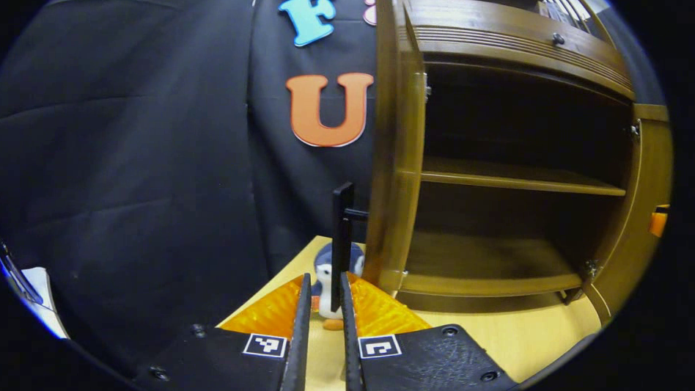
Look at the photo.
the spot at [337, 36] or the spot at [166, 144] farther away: the spot at [337, 36]
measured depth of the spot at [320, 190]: 34.0 inches
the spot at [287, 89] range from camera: 28.9 inches
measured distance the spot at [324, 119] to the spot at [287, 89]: 7.4 inches
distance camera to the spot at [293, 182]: 33.5 inches
